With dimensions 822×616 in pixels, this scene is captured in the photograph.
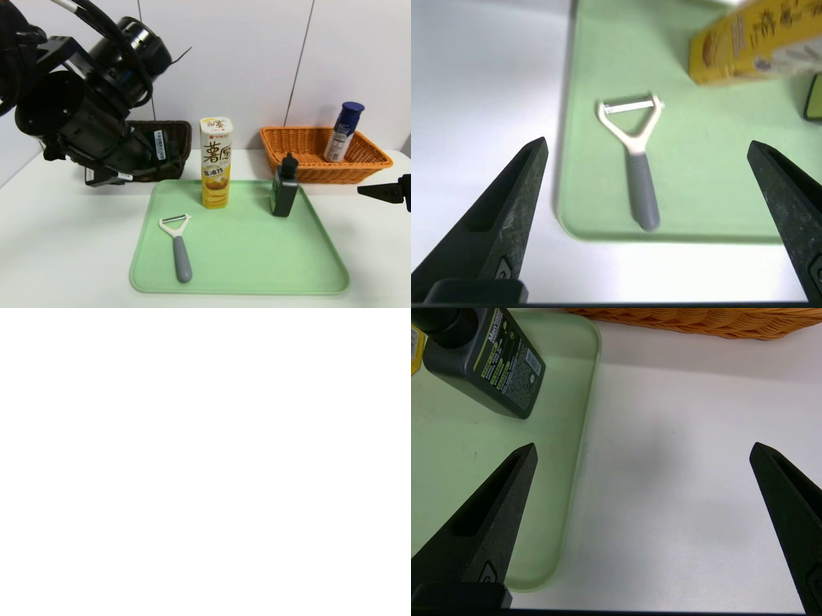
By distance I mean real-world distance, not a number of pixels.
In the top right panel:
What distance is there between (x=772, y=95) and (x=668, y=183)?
169 millimetres

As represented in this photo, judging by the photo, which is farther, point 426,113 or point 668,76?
point 668,76

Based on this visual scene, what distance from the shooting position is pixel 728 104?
31.7cm

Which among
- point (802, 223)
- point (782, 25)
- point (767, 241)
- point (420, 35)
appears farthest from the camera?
point (767, 241)

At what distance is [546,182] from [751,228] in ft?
0.842

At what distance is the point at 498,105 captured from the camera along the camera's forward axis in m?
0.271

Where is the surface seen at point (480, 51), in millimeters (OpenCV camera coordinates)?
(-128, -96, 263)

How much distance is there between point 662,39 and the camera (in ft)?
0.964

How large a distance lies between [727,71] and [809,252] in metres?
0.189

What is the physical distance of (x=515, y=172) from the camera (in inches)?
3.88

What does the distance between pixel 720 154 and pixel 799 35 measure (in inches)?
7.13

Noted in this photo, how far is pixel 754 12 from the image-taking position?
0.190 meters

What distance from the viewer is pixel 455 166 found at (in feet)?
0.881

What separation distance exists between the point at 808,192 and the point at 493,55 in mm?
274

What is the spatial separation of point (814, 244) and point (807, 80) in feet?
1.104

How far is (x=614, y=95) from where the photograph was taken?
0.290 m

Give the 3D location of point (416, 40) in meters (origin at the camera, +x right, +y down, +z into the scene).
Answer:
(-0.179, -0.102, 0.252)

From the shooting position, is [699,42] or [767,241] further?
[767,241]

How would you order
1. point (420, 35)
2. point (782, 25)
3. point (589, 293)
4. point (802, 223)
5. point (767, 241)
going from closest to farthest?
point (802, 223)
point (782, 25)
point (420, 35)
point (589, 293)
point (767, 241)

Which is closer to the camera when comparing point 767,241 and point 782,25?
point 782,25

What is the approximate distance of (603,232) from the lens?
30.2 cm

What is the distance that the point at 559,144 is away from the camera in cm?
28.6

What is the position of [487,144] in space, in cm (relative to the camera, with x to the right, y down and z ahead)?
(-12.5, -1.0, 27.2)
